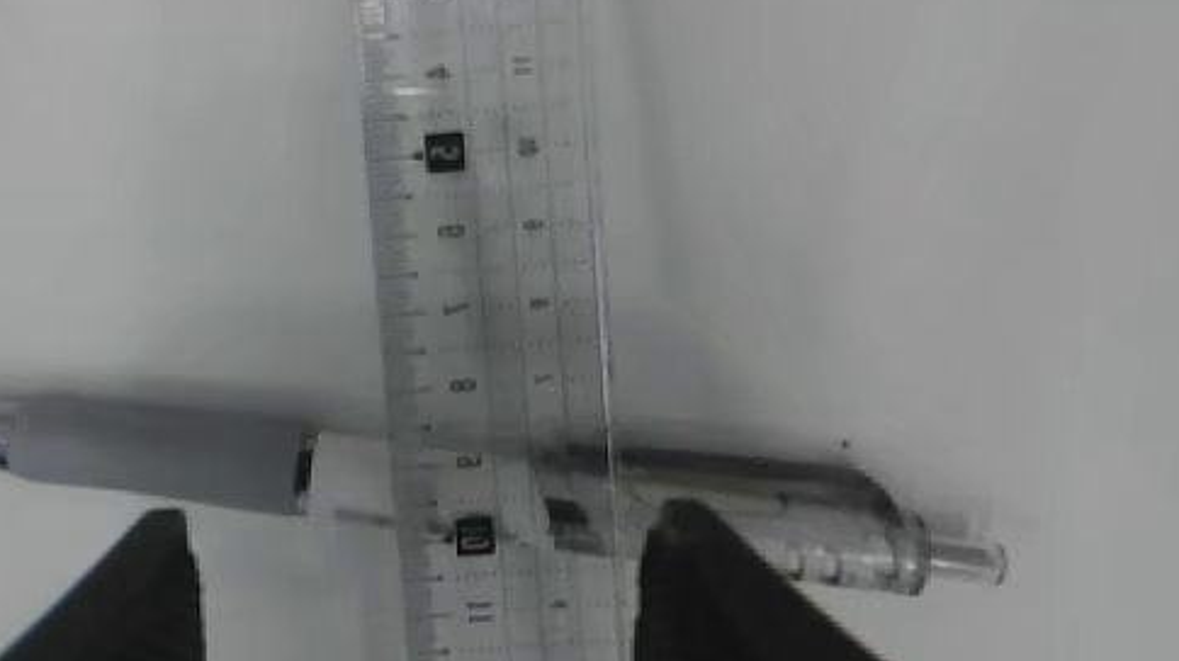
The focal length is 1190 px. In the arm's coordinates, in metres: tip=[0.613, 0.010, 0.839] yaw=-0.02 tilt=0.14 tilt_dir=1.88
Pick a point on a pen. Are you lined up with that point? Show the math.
Pen: at (368, 475)
Where the gripper would land: (419, 398)
Offset right in the image ≈ -0.007 m
Offset up in the image ≈ -0.011 m
Image right, in the arm's axes = (cos(yaw), sin(yaw)) = (cos(-0.02), sin(-0.02)) = (1.000, -0.020)
Image up, in the arm's axes = (-sin(yaw), cos(yaw)) = (0.020, 1.000)
Move = offset right * image right + offset up * image up = -0.007 * (1.000, -0.020) + (-0.011) * (0.020, 1.000) = (-0.007, -0.011) m
Target = tip + move = (0.613, 0.010) + (-0.007, -0.011) = (0.606, -0.001) m
Length of the move = sqrt((-0.007)^2 + (-0.011)^2) = 0.013 m
Lined up (within 0.02 m)? 0.013 < 0.02, so yes
